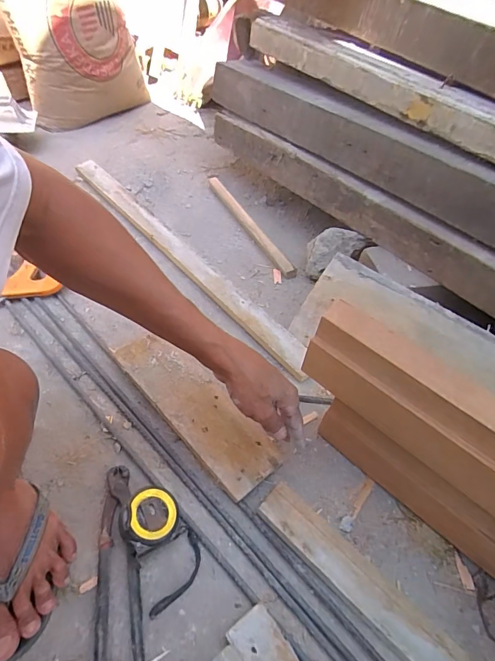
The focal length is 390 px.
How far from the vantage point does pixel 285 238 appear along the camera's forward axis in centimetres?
87.9

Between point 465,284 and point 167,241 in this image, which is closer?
point 465,284

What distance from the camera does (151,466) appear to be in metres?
0.551

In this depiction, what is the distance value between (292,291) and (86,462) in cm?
47.2

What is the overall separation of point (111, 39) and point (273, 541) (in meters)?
1.157

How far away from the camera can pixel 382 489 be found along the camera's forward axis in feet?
1.833

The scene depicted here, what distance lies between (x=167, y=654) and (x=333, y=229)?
0.683 m

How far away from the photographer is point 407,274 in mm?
690

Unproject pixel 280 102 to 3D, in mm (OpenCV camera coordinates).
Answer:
(65, -448, 779)

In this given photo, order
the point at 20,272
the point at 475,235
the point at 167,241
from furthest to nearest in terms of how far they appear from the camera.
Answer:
the point at 167,241 > the point at 20,272 > the point at 475,235

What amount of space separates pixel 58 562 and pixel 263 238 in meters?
0.647

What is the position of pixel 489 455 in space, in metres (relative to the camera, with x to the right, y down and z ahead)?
(0.227, 0.118, 0.371)

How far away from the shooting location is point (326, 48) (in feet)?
2.425

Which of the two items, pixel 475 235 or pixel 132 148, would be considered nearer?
pixel 475 235

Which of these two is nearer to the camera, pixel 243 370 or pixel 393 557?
pixel 243 370

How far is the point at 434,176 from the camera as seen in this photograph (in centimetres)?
64.1

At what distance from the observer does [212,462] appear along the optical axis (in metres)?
0.533

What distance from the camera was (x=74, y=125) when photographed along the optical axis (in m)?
1.058

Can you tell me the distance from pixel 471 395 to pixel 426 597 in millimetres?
285

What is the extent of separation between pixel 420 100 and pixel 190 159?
590 mm

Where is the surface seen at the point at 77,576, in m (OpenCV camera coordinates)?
(-0.203, 0.292, 0.462)

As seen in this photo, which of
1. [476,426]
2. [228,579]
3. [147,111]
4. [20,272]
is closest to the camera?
[476,426]

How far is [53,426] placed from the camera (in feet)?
1.871
